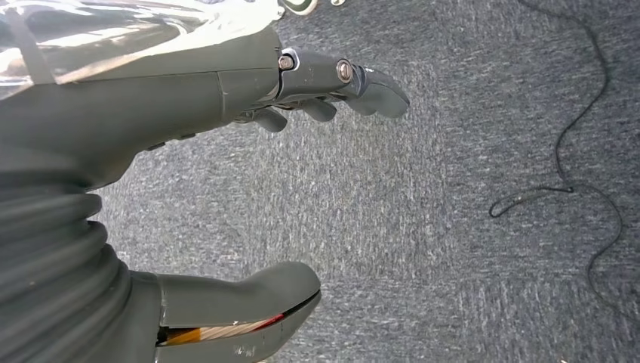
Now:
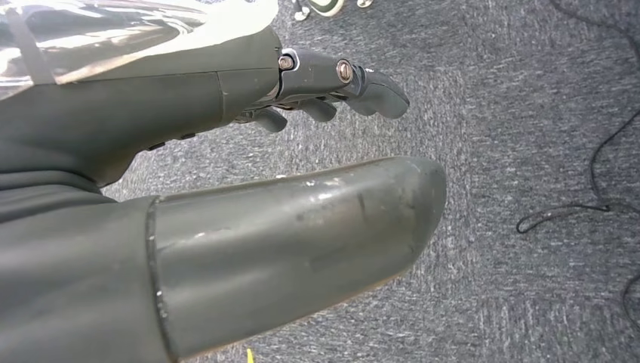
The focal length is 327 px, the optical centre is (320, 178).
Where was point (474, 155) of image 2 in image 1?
[448, 145]
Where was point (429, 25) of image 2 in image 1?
[401, 21]
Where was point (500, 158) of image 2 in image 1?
[472, 147]
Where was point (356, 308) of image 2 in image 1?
[342, 299]
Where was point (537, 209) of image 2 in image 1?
[508, 194]
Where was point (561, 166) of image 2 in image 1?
[529, 152]
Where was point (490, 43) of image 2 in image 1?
[460, 37]
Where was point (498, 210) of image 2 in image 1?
[472, 197]
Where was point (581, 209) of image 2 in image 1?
[548, 192]
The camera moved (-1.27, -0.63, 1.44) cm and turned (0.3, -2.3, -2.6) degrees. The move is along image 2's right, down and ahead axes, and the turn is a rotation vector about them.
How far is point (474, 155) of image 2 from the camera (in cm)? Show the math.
In image 1: (448, 145)
Lens distortion: small
With the camera's turn undone = (448, 145) rotated by (-0.3, 2.3, 2.6) degrees = (465, 152)
Parallax in x = 465 − 474 = -9 px, too small to triangulate
Estimated depth ≈ 63.7 cm
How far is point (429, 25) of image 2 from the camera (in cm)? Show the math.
In image 1: (401, 21)
Lens distortion: small
With the camera's turn undone = (401, 21) rotated by (-0.3, 2.3, 2.6) degrees = (422, 26)
Parallax in x = 422 − 429 = -7 px, too small to triangulate
Estimated depth ≈ 77.4 cm
